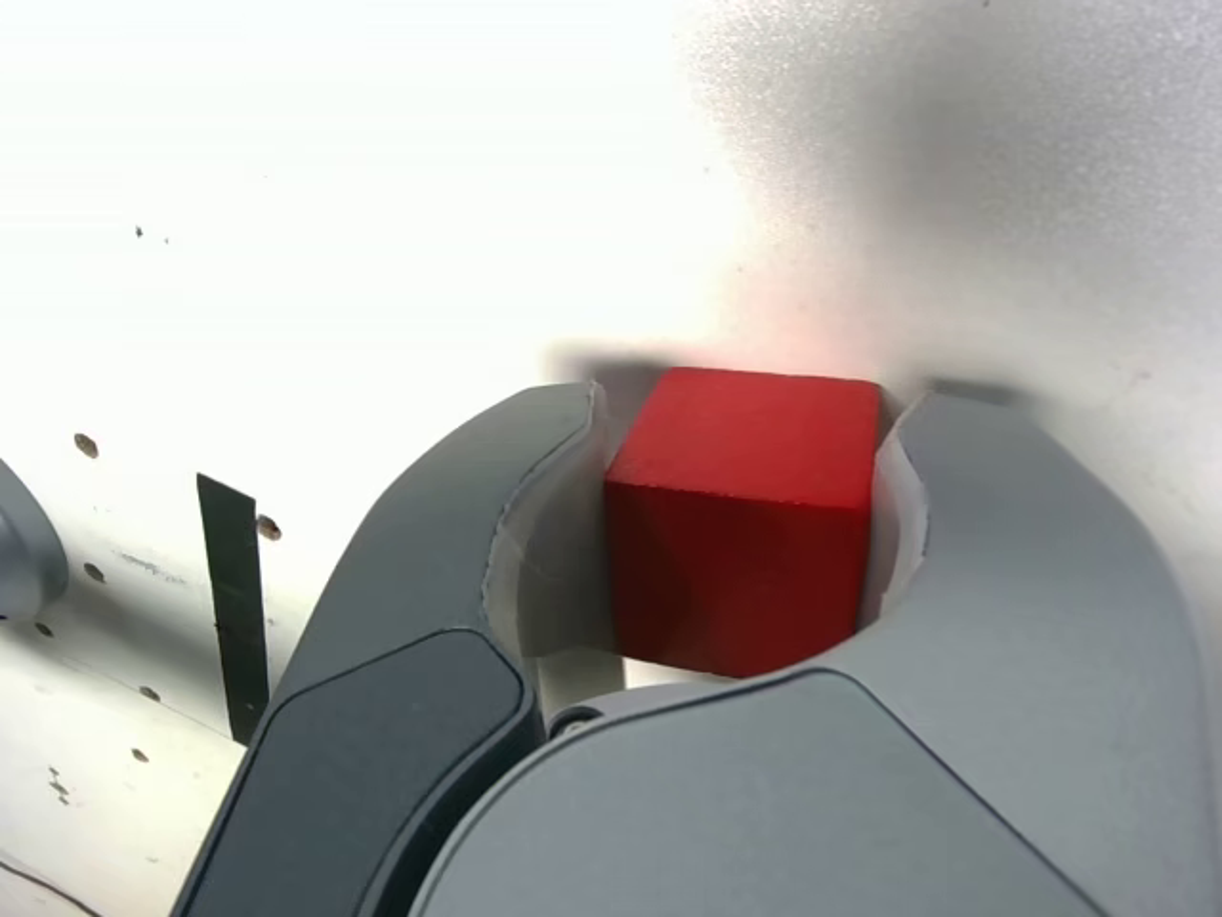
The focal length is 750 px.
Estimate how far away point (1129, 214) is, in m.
0.107
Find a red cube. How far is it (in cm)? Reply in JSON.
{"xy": [739, 476], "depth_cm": 11.2}
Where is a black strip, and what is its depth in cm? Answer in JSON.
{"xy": [226, 511], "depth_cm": 22.1}
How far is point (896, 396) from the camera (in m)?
0.134
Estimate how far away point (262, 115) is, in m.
0.144
